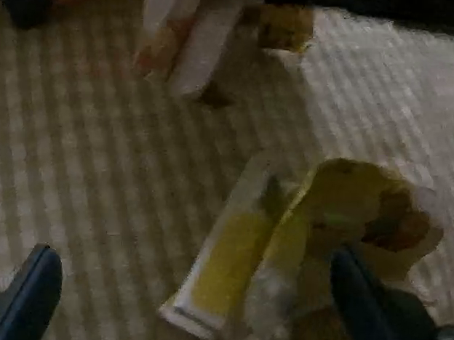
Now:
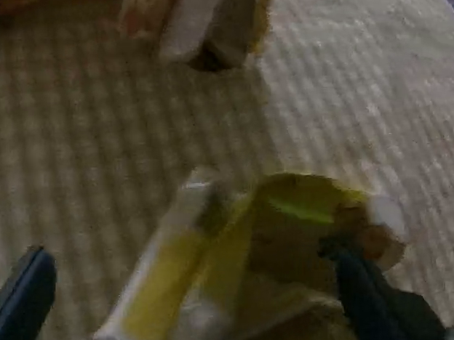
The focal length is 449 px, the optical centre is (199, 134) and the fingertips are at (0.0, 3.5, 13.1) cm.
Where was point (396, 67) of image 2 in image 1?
[426, 71]
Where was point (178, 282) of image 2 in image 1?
[243, 258]
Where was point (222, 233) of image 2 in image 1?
[282, 214]
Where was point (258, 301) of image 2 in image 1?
[311, 281]
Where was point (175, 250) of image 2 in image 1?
[239, 228]
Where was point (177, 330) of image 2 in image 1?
[247, 298]
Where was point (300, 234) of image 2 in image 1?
[350, 219]
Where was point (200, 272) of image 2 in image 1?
[264, 249]
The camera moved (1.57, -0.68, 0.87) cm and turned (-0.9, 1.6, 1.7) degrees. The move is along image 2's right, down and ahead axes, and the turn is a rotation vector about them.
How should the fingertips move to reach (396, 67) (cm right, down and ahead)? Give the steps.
In image 1: (426, 71)
Lens distortion: too large to triangulate
Estimated depth ≈ 24.8 cm
Right of the camera ≈ 11.7 cm
Down from the camera ≈ -4.0 cm
From the fingertips = (right, down, depth) - fingertips = (11.7, -4.0, 24.8) - (0.0, 3.5, 13.1) = (11.7, -7.5, 11.7) cm
Between the fingers? no
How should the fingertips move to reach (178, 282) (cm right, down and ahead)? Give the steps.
In image 1: (243, 258)
Lens distortion: small
Corrected for the turn = (243, 258) rotated by (0.9, -1.6, -1.7) degrees = (234, 249)
Parallax in x = 234 - 178 = 56 px
Pixels from centre = 234 - 199 = 35 px
Depth = (focal length * move right - pixels from centre * move ahead) / parallax = (449 * 1.57 - 35 * 0.87) / 56 = (704.93 - 30.45) / 56 = 674.48 / 56 = 12.0 cm
Right of the camera ≈ -0.6 cm
Down from the camera ≈ 4.2 cm
From the fingertips = (right, down, depth) - fingertips = (-0.6, 4.2, 12.0) - (0.0, 3.5, 13.1) = (-0.6, 0.7, -1.1) cm
Between the fingers? yes
